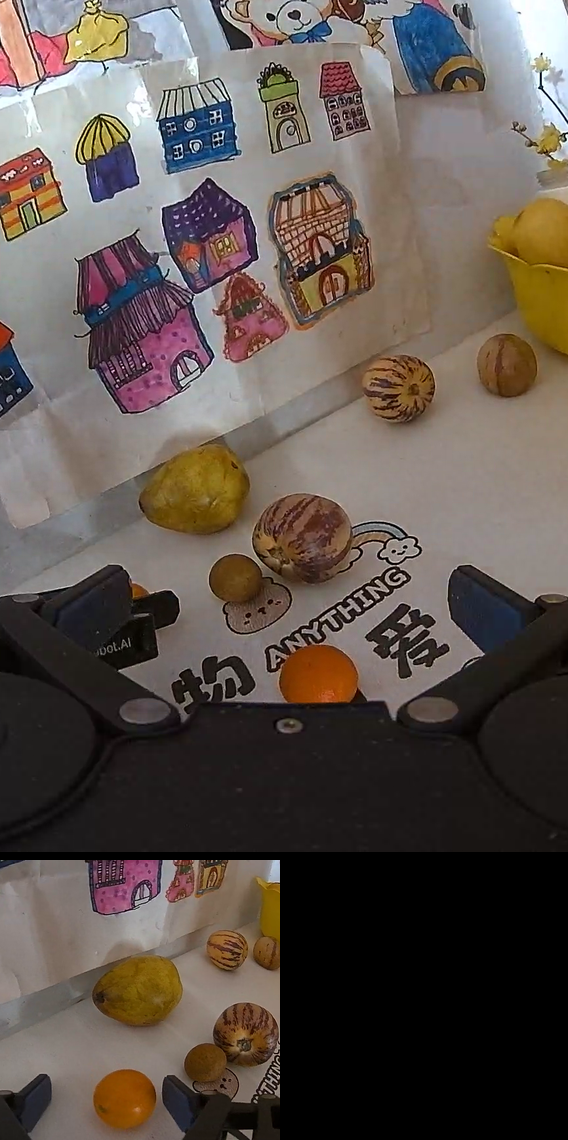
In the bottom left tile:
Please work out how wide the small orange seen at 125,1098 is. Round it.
4 cm
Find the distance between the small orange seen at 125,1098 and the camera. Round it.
The camera is 14 cm from the small orange seen at 125,1098.
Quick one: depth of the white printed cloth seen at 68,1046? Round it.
I'd say 19 cm.
